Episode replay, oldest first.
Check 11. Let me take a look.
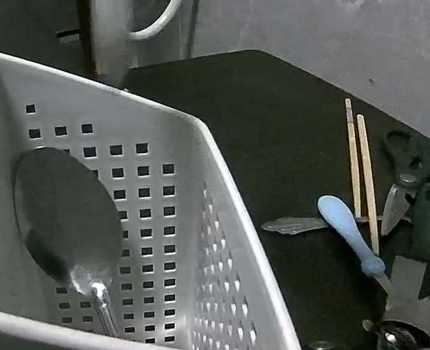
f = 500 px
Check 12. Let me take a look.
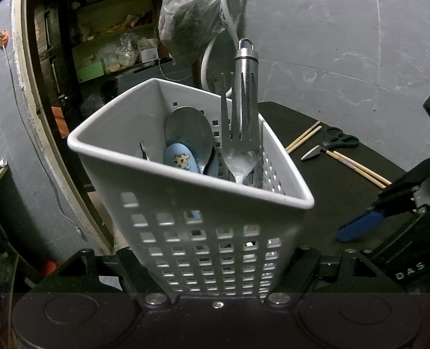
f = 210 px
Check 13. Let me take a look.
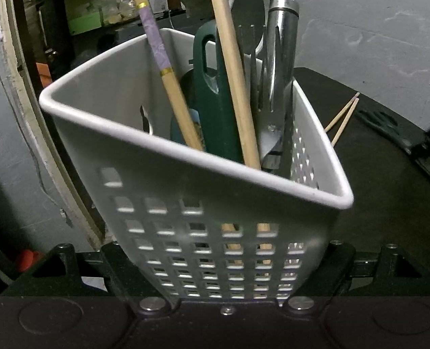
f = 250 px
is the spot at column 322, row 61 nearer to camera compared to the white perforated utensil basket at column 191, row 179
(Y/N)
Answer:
N
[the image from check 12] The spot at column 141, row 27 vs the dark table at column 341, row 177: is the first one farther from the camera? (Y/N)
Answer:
Y
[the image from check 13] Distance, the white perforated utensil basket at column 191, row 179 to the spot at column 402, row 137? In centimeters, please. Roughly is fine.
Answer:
Roughly 40 cm
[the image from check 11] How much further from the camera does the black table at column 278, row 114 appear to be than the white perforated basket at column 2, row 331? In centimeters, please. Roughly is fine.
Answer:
Roughly 46 cm
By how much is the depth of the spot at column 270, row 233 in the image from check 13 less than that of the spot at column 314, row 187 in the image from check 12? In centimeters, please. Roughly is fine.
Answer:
23 cm
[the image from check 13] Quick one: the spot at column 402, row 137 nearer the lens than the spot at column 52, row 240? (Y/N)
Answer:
Y
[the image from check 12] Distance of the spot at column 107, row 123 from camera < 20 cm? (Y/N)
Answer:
Y
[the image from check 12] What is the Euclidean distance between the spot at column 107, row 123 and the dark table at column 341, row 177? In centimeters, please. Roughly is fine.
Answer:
Roughly 34 cm
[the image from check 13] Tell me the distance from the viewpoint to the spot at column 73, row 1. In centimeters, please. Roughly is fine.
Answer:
Roughly 135 cm
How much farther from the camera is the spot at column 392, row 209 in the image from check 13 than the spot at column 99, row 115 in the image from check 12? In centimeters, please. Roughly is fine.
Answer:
15 cm
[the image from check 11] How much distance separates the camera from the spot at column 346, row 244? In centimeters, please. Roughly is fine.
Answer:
Roughly 35 cm
